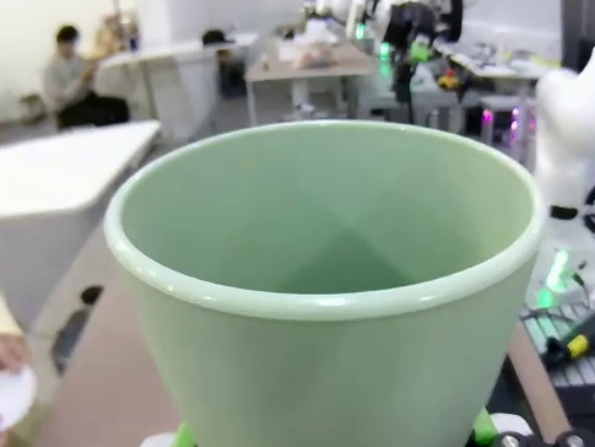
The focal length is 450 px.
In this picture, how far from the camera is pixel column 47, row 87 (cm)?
about 308 cm
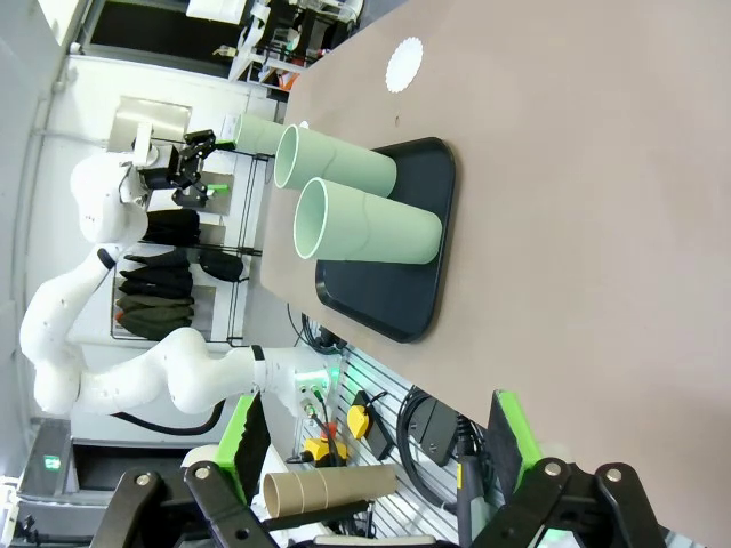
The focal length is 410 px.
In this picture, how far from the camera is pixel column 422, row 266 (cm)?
about 51 cm
